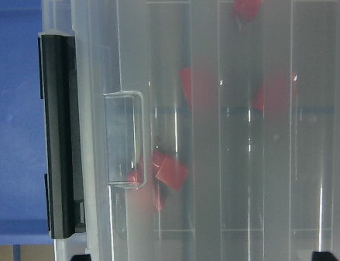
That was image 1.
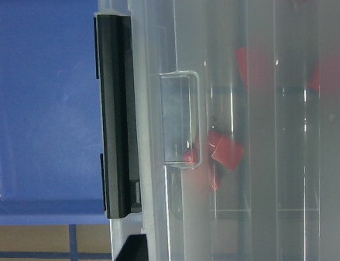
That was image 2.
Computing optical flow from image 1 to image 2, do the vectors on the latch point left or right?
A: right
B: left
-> A
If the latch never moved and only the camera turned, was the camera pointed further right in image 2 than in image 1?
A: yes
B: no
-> B
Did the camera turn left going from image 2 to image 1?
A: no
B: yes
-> A
